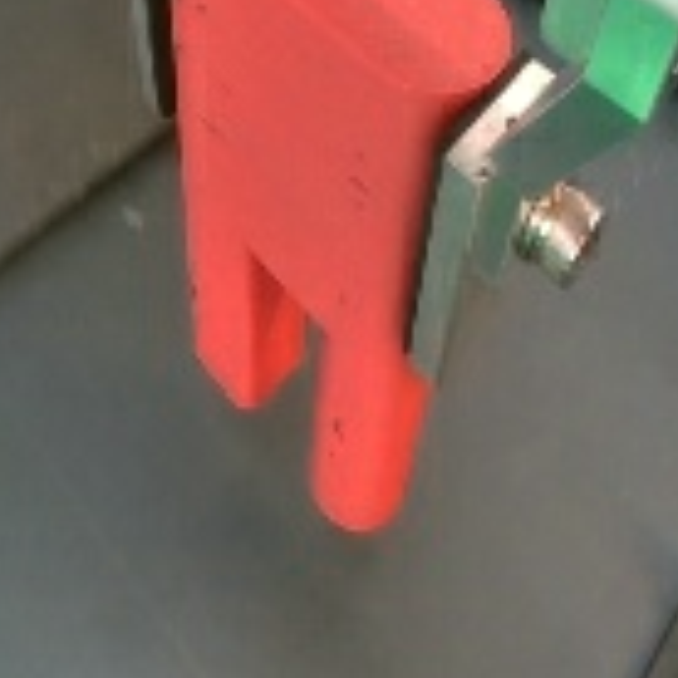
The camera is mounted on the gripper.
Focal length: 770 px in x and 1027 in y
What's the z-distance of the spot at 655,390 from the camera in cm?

~25.0 centimeters

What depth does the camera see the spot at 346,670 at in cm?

~20.2 centimeters

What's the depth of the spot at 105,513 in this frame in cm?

~21.7 centimeters

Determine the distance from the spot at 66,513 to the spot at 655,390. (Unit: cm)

~18.3 centimeters

